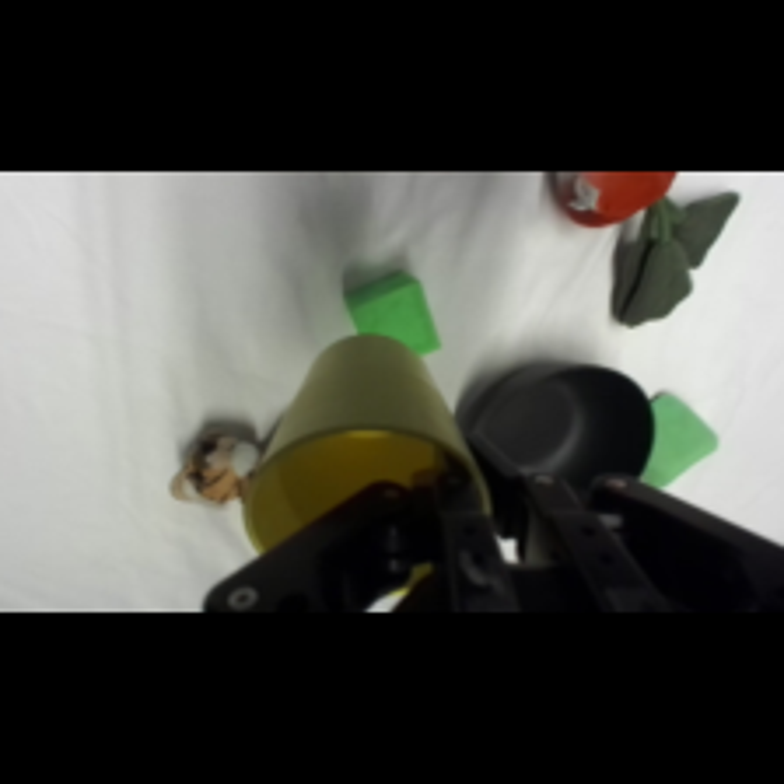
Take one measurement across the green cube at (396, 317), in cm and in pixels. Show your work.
Real size ~ 5.2 cm
Endpoints: (360, 330), (426, 308)
Size in the image = sqrt((426 - 360)**2 + (330 - 308)**2) = 70 px
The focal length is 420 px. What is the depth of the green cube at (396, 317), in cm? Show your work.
Depth = focal length * real size / size in the image = 420 * 5.2 / 70 = 31.2 cm
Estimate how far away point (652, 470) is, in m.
0.44
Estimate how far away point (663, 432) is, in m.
0.44
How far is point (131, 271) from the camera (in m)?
0.32
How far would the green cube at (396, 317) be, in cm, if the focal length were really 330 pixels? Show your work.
Depth = focal length * real size / size in the image = 330 * 5.2 / 70 = 24.5 cm
